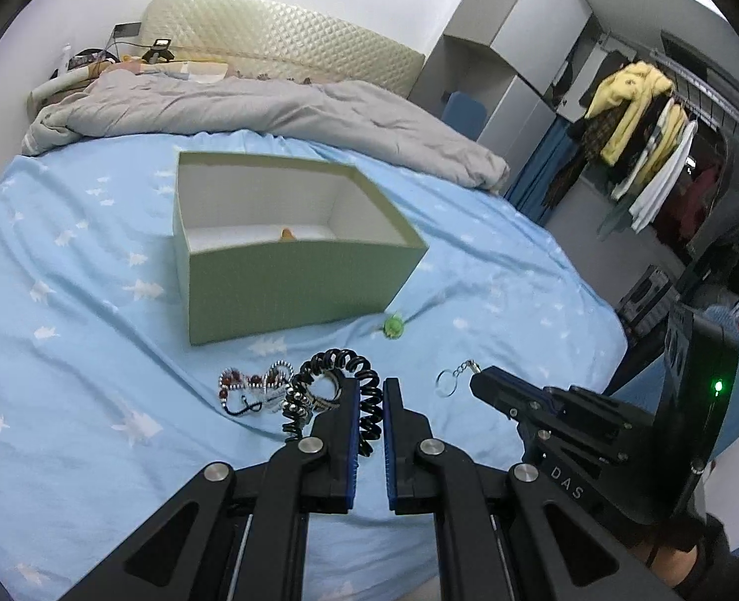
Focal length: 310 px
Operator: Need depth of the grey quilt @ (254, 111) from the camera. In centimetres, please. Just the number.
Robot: 58.9
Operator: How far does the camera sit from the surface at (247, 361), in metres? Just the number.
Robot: 0.251
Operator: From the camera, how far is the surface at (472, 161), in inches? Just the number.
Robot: 39.6
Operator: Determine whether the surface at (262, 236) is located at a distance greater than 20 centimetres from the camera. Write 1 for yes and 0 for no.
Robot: 1
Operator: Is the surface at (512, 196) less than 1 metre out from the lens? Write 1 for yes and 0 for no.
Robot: 0
